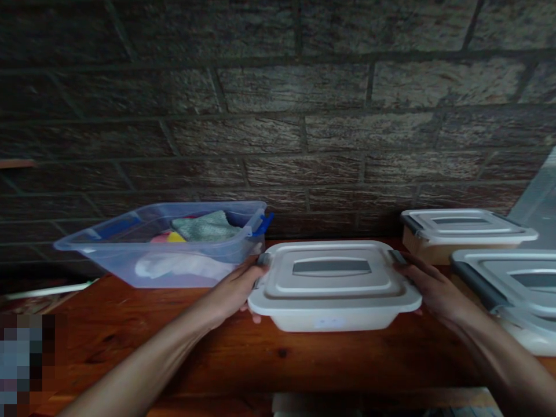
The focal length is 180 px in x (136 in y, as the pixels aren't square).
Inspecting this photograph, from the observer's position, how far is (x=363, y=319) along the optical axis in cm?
24.3

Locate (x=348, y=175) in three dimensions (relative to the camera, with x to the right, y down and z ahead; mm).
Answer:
(189, -117, 458)

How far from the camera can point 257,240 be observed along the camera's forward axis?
1.766ft

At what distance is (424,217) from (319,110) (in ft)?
1.366

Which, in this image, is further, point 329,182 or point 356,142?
point 329,182

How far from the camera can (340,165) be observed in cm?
44.9

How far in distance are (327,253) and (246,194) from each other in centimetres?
32.7

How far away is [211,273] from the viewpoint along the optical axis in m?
0.434

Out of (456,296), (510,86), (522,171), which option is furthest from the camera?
(522,171)

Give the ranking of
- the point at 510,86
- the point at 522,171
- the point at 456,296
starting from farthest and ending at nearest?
the point at 522,171
the point at 510,86
the point at 456,296

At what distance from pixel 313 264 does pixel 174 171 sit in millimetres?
480

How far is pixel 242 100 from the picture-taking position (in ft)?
1.351

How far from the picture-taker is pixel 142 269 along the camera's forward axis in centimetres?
46.4

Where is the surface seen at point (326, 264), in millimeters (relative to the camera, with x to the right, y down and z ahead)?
(82, 123, 290)

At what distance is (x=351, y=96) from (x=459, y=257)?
46.2cm

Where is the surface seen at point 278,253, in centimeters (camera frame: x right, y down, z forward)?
(0.4, 11.0, 34.2)

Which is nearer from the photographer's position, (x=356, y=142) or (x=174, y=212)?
(x=356, y=142)

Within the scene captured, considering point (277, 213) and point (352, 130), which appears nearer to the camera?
point (352, 130)

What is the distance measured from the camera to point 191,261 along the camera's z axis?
1.482 feet

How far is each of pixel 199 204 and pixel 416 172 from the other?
1.964ft

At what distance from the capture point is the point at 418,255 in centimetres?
38.9

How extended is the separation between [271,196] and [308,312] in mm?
379

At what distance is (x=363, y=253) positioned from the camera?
0.304 metres
